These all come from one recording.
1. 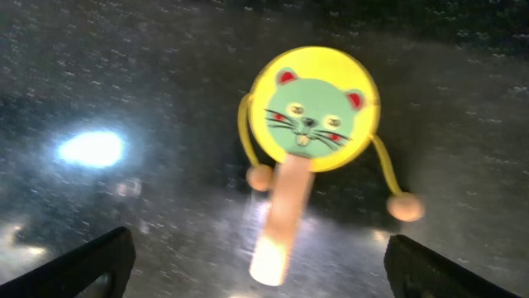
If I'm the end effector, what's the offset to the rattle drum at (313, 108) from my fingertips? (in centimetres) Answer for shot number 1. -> 1.8 cm right; 4.0 cm up; 2.5 cm forward
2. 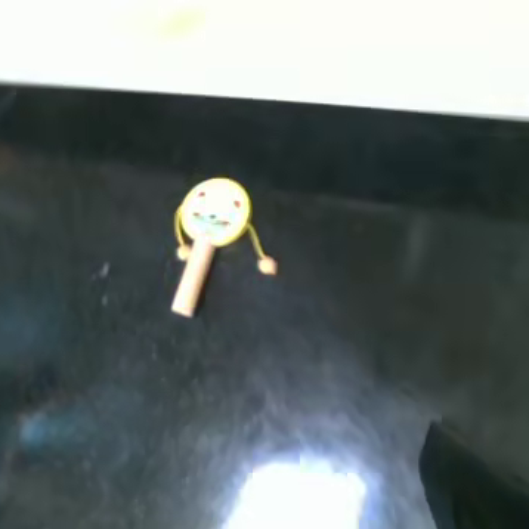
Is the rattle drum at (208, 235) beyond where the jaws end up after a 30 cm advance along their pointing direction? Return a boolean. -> False
